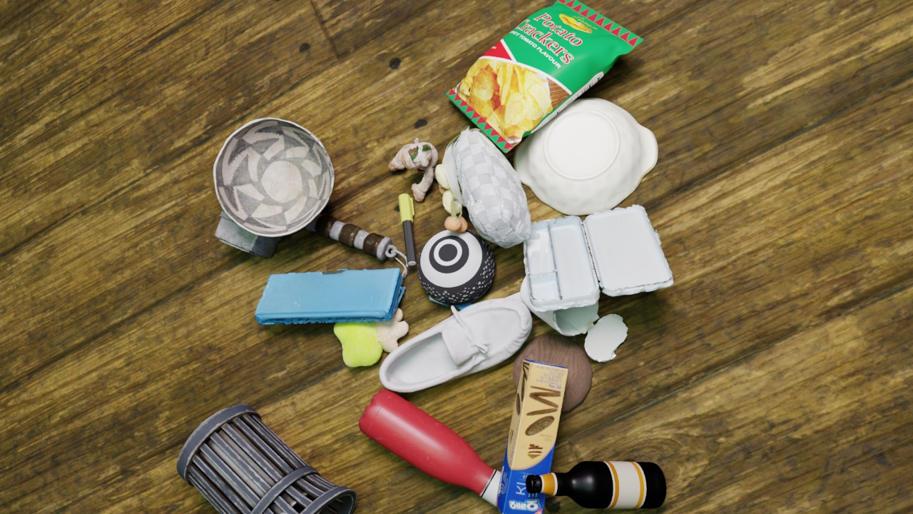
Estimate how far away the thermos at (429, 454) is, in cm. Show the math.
Opposite edges: (366, 406), (497, 490)
Actual size across the view ≈ 22.6 cm
Apparent size = √((497 − 366)² + (490 − 406)²) = 156 px
Focal length ≈ 650 px
Depth = focal length × actual size / apparent size = 650 × 22.6 / 156 = 94.2 cm
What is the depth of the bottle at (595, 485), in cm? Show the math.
Opposite edges: (525, 485), (666, 485)
Actual size across the view ≈ 18.3 cm
Apparent size = 666 − 525 = 141 px
Depth = focal length × actual size / apparent size = 650 × 18.3 / 141 = 84.4 cm
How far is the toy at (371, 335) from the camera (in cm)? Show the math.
Opposite edges: (339, 340), (408, 324)
Actual size across the view ≈ 11.1 cm
Apparent size = √((408 − 339)² + (340 − 324)²) = 71 px
Depth = focal length × actual size / apparent size = 650 × 11.1 / 71 = 101.6 cm
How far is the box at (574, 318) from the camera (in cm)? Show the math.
Opposite edges: (521, 285), (623, 342)
Actual size across the view ≈ 16.9 cm
Apparent size = √((623 − 521)² + (342 − 285)²) = 117 px
Depth = focal length × actual size / apparent size = 650 × 16.9 / 117 = 93.9 cm
